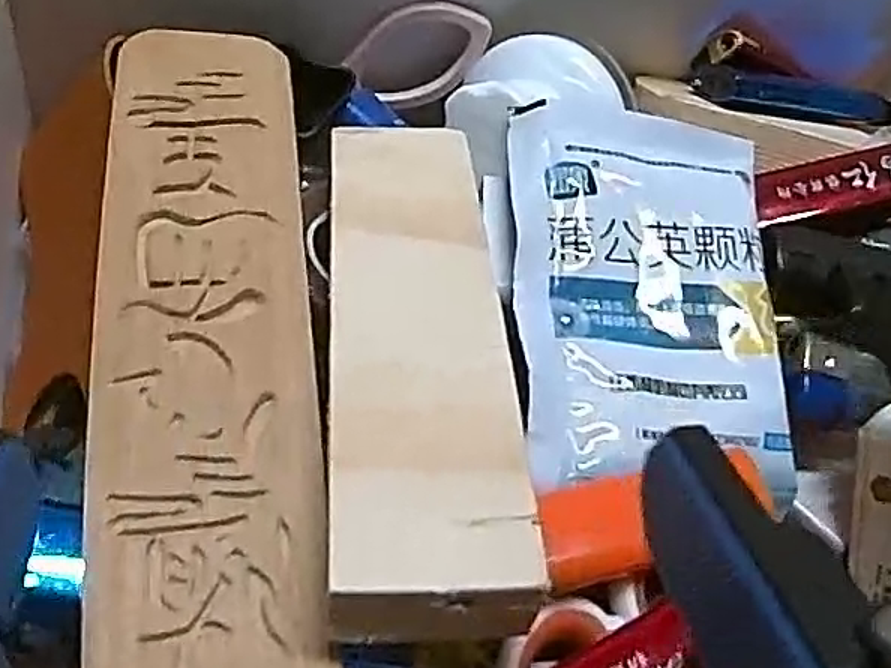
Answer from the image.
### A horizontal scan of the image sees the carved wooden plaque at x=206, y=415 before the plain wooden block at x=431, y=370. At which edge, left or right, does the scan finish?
right

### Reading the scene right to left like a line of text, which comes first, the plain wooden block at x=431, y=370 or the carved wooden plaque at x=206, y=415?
the plain wooden block

